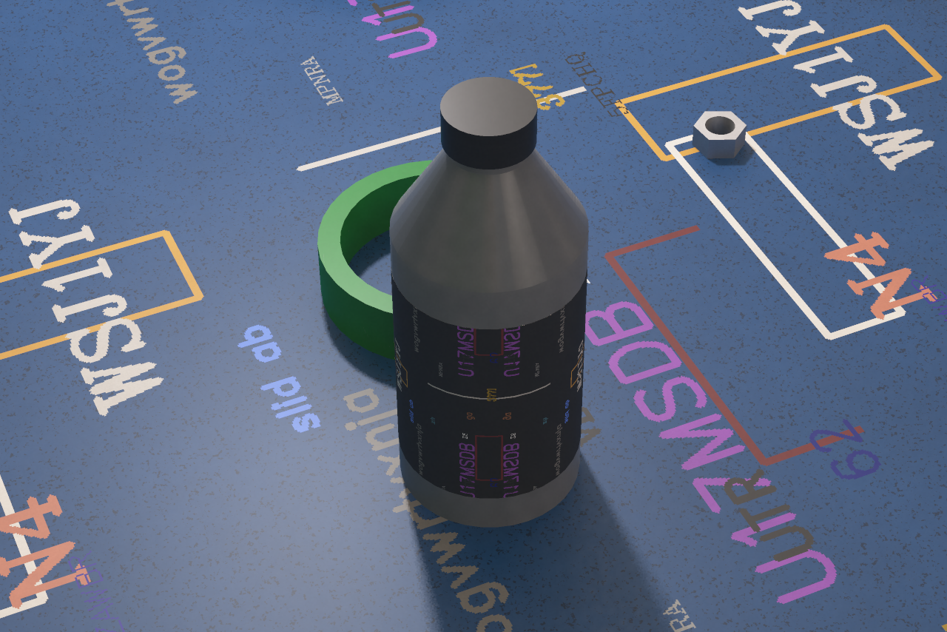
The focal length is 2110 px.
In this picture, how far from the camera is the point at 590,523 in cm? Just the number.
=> 73.6
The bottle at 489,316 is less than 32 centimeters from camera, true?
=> no
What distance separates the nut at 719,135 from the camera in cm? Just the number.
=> 87.9
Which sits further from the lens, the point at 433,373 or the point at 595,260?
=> point at 595,260
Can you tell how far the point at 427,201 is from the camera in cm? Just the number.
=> 66.5
